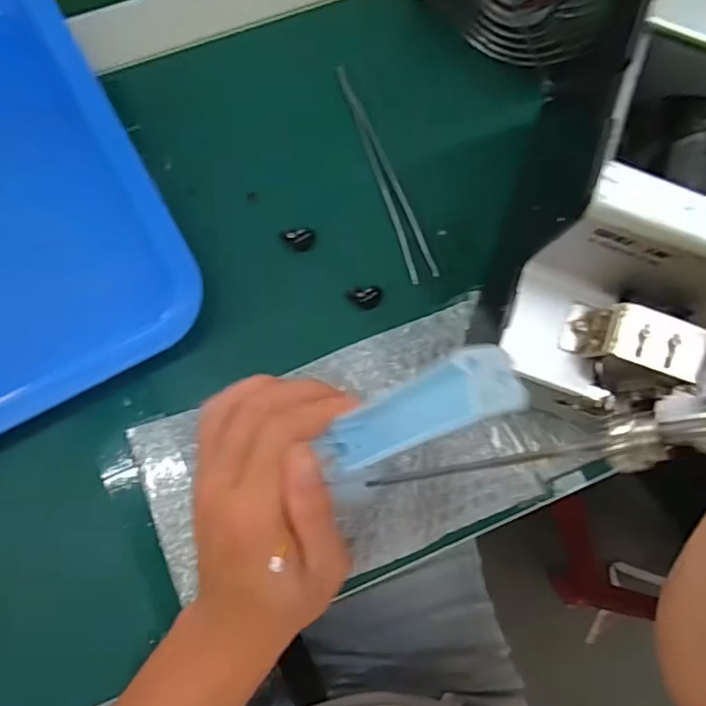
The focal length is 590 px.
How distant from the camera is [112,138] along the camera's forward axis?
0.34 m

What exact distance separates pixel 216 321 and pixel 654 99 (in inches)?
10.18

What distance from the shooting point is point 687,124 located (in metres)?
0.30

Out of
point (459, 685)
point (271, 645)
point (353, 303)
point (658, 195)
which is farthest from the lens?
point (459, 685)

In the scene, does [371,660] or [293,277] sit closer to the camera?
[293,277]

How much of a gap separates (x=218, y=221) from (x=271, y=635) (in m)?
0.23

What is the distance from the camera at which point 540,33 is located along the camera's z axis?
0.36m

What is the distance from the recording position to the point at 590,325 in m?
0.28

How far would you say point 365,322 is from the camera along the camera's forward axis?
0.36 m

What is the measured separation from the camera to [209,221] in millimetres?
359

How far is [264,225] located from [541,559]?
0.97 meters

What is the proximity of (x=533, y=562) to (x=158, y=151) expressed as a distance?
3.350 ft

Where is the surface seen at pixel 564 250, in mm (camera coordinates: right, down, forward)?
(105, -51, 292)

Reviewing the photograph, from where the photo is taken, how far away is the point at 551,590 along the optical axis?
3.553 feet

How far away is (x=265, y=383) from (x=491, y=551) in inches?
38.84

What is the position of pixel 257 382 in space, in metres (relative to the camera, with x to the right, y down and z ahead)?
(-0.047, 0.015, 0.287)

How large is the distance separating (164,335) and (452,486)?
7.35 inches

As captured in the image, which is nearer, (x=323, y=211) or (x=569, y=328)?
(x=569, y=328)

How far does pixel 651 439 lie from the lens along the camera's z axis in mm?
134

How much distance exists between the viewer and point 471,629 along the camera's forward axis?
1.630 feet

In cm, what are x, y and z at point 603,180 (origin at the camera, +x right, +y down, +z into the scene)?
(9.6, -6.6, 22.7)

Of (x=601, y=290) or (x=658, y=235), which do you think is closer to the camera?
(x=658, y=235)

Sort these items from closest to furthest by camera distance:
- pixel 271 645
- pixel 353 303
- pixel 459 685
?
pixel 271 645 < pixel 353 303 < pixel 459 685
